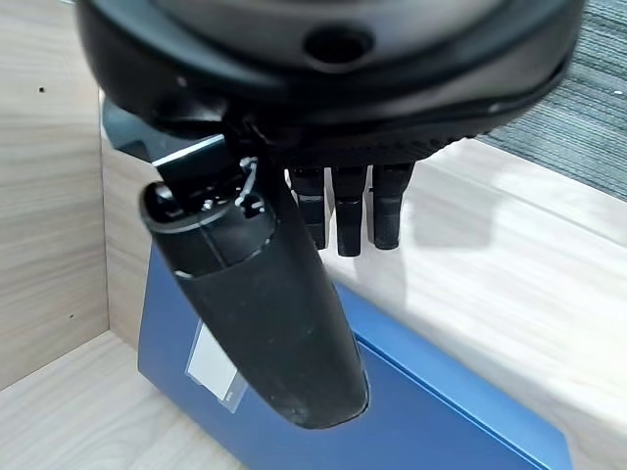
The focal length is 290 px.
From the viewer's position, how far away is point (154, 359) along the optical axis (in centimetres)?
30.2

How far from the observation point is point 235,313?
0.205 ft

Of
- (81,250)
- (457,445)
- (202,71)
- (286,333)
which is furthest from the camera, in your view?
(81,250)

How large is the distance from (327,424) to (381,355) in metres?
0.091

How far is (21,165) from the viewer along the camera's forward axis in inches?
9.26

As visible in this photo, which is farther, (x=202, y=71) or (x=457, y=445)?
(x=457, y=445)

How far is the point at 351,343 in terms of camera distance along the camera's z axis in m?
0.082

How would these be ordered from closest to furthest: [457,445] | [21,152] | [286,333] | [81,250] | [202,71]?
1. [202,71]
2. [286,333]
3. [457,445]
4. [21,152]
5. [81,250]

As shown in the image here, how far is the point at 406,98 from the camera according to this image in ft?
0.158

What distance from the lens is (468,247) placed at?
171 mm

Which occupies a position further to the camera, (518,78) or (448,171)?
(448,171)

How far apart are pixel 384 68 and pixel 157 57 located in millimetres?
33

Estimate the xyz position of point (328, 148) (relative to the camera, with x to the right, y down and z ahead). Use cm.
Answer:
(0.3, -2.0, 6.2)

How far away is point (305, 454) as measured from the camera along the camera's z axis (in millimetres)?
224

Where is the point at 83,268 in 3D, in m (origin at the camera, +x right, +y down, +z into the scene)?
(-0.251, 0.026, 0.326)

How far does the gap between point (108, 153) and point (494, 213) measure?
33.0 cm

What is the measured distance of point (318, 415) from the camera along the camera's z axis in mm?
80

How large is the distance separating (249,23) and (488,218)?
16.1cm

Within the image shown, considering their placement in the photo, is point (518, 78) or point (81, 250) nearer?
point (518, 78)

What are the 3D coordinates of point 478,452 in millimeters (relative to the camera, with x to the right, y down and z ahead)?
(87, 108, 154)

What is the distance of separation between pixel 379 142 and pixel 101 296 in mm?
416

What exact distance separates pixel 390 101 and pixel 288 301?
0.141ft

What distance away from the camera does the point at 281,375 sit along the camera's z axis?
71mm
